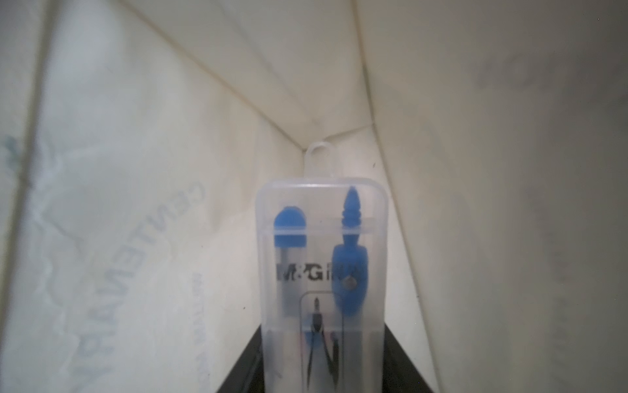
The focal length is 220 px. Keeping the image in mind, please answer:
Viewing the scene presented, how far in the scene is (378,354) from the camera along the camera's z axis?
77mm

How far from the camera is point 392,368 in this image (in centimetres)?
6.8

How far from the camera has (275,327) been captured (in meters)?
0.08

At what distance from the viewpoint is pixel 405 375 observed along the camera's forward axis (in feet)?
0.21

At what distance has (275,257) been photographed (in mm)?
75
